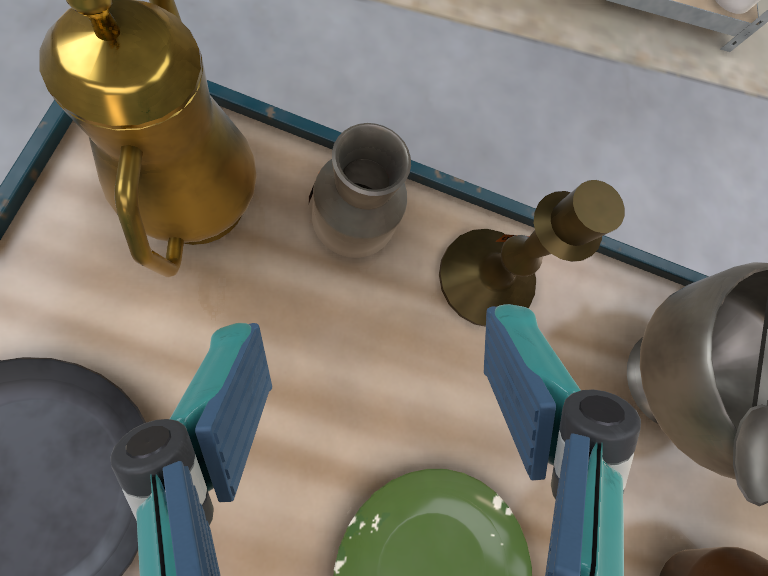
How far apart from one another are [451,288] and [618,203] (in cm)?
15.0

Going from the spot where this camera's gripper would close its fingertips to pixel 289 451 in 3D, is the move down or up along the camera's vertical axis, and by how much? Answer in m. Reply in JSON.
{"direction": "down", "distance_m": 0.093}

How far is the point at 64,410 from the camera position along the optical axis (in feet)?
0.990

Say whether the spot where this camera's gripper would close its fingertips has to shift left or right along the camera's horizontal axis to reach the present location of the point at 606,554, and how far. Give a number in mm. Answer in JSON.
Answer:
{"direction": "right", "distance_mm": 39}

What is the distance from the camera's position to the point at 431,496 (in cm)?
32.7

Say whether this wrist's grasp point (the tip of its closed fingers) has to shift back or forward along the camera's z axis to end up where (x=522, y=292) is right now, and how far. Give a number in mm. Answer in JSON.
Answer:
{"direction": "forward", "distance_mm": 237}

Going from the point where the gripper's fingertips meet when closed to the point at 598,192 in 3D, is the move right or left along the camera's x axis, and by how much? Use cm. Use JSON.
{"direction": "right", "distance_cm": 11.6}

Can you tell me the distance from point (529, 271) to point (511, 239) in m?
0.026

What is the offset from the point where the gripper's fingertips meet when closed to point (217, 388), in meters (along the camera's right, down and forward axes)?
(-0.038, 0.001, -0.025)

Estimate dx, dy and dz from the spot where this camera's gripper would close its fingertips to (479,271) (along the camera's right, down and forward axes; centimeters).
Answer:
(7.8, -3.6, 22.5)

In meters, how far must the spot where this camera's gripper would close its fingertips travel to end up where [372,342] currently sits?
0.220

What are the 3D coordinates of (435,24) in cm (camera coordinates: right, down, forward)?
(14.2, -72.6, 125.9)

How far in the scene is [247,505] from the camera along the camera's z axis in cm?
31.2

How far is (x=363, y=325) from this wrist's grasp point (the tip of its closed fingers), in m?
0.221

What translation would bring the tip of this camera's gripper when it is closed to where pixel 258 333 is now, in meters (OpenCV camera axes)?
(-0.035, -0.009, 0.001)

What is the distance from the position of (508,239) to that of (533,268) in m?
0.027

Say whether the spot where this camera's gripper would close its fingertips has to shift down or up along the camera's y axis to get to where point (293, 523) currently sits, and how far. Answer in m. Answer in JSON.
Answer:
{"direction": "down", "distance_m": 0.139}

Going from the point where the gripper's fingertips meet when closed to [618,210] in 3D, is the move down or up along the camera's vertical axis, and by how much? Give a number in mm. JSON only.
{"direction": "up", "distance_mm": 64}

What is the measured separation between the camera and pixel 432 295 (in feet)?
1.218

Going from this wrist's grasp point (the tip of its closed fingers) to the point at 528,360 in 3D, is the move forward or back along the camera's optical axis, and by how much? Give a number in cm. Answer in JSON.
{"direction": "back", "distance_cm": 2.3}
